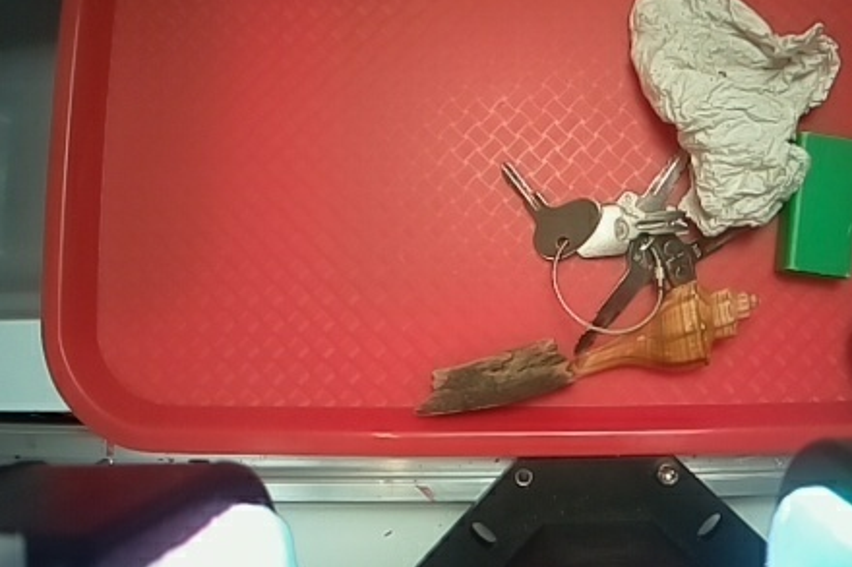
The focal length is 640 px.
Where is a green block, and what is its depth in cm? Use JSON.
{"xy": [821, 204], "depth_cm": 29.0}
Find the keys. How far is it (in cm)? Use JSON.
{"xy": [585, 229], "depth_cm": 30.1}
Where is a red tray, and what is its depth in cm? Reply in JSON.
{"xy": [310, 399], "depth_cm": 30.1}
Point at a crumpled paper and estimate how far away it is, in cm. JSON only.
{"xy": [732, 109], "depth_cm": 28.6}
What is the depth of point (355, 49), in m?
0.313
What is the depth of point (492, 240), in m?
0.306
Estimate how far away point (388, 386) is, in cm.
30.1
